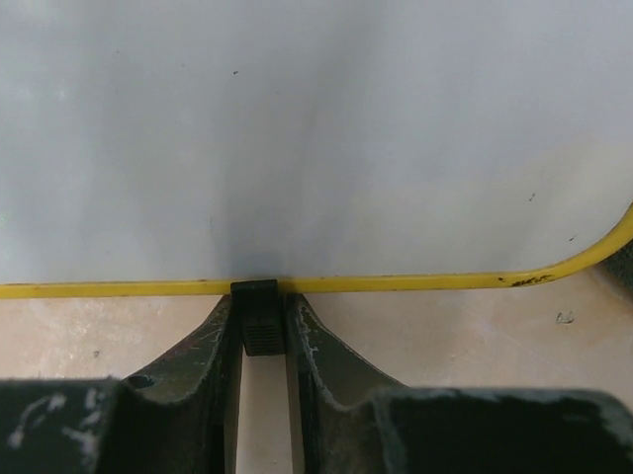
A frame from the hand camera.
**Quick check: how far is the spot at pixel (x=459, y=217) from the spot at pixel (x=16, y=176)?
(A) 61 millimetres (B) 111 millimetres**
B

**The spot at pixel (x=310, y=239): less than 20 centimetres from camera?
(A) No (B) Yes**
B

